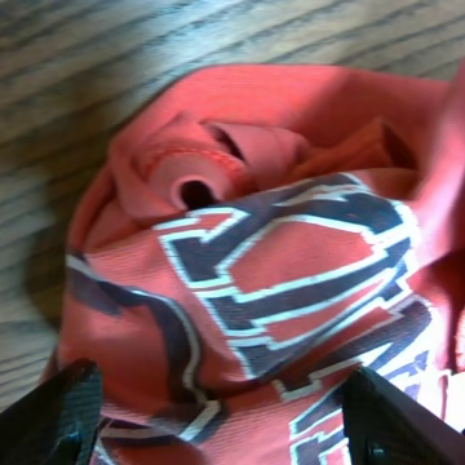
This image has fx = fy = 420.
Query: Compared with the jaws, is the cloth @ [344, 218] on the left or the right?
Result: right
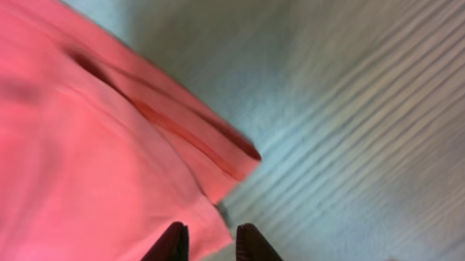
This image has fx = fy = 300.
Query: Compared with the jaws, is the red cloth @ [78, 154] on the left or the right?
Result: left
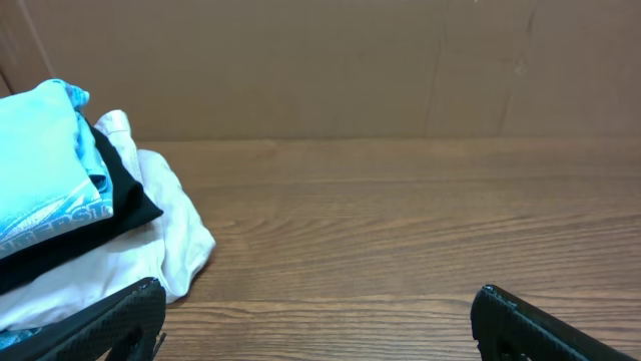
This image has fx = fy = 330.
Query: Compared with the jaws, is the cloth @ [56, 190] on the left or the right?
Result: left
